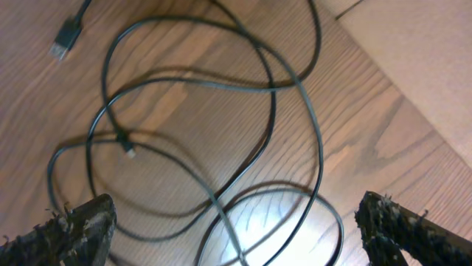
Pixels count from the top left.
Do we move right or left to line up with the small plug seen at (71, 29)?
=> left
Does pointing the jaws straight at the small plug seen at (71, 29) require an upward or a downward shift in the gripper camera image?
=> up
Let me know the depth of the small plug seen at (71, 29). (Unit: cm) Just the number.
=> 24.3
